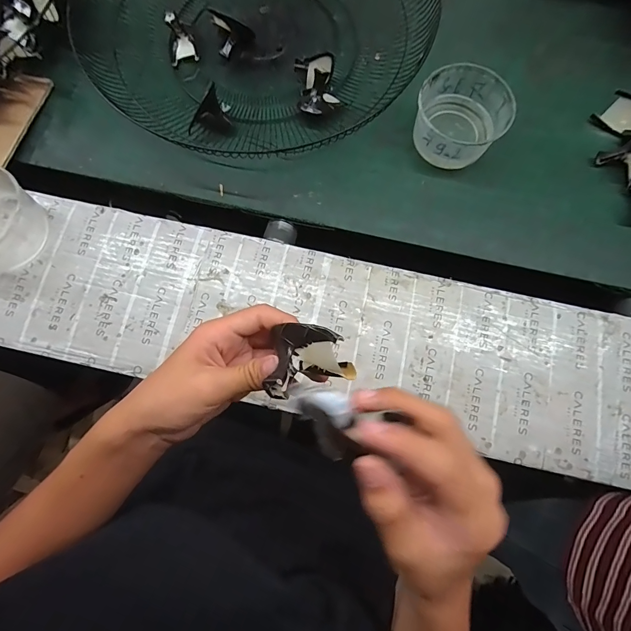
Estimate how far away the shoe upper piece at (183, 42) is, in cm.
50.5
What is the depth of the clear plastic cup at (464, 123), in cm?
46.9
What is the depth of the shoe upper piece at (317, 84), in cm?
48.4
